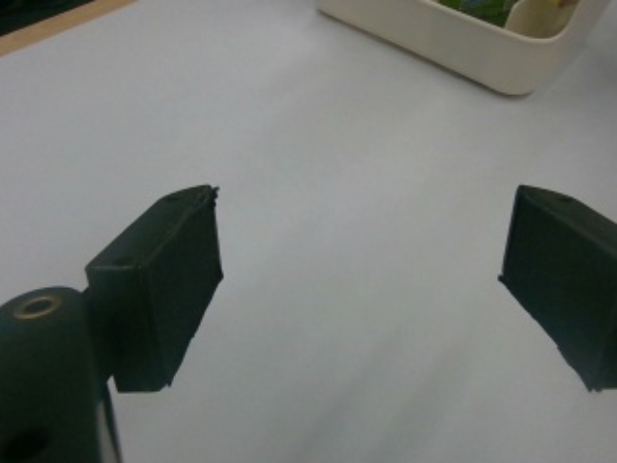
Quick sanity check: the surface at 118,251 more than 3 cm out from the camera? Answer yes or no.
yes
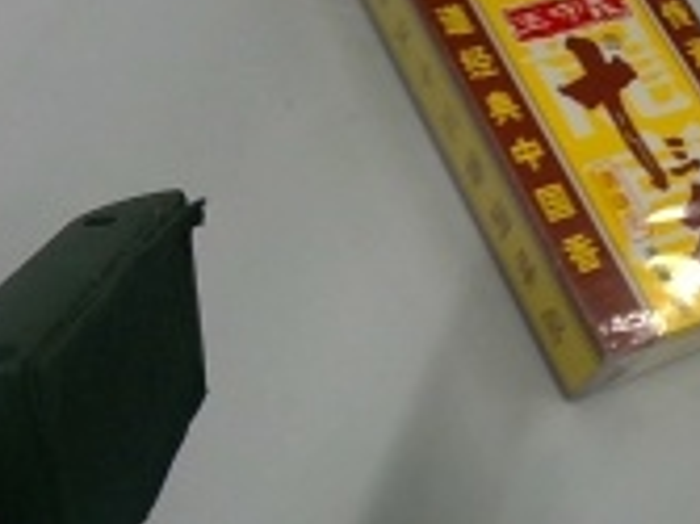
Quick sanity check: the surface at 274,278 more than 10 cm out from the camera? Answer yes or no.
yes
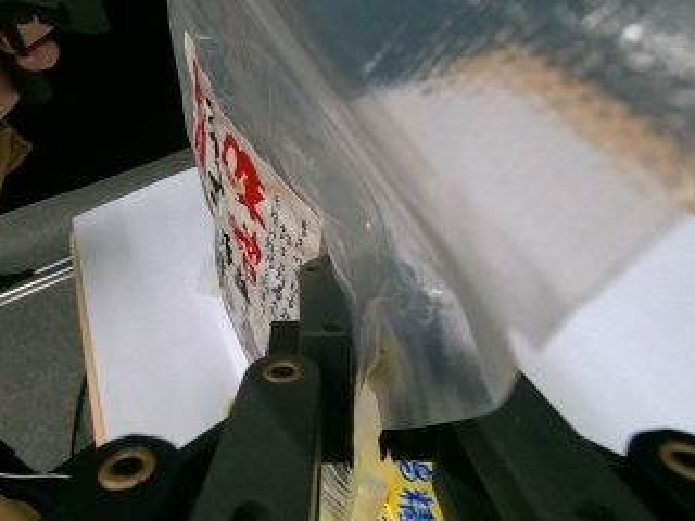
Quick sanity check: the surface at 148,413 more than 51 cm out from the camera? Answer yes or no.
no
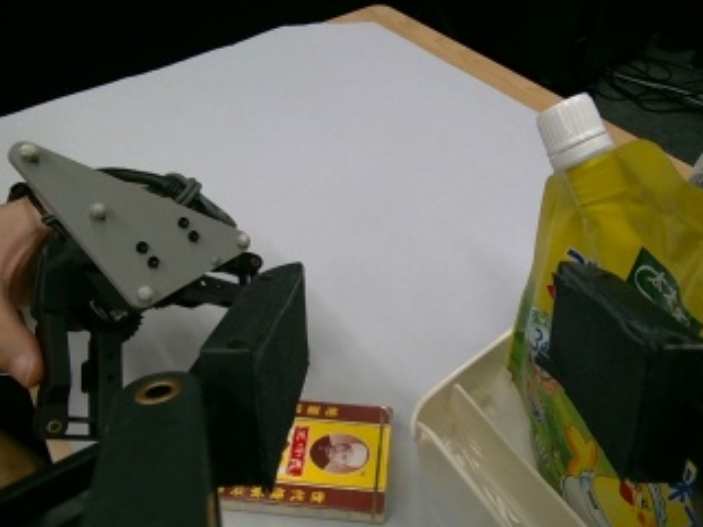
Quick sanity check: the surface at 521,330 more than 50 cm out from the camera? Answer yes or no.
no
